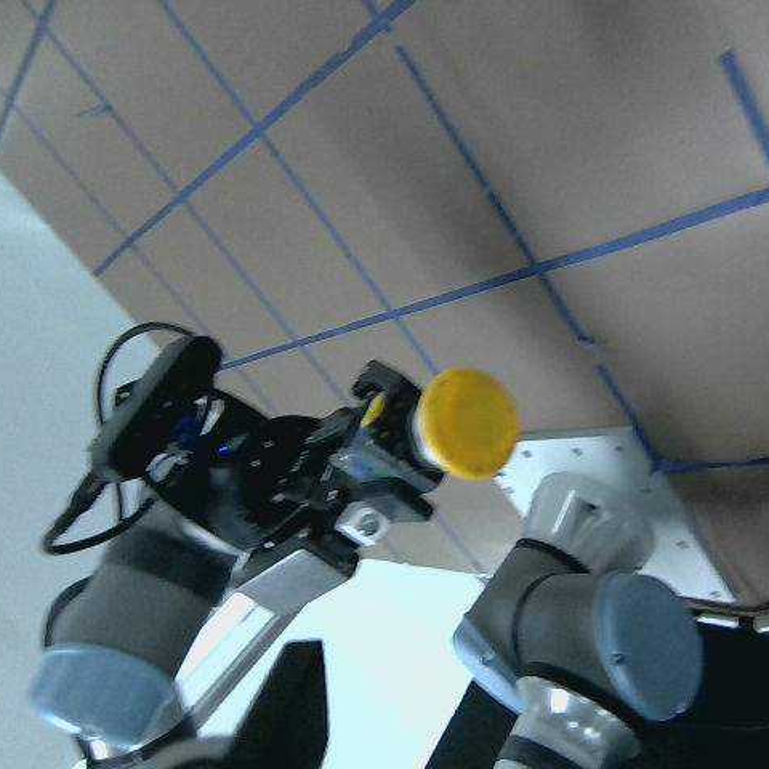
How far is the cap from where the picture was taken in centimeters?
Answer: 34.4
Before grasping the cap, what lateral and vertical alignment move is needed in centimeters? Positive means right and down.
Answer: -2.3, -1.9
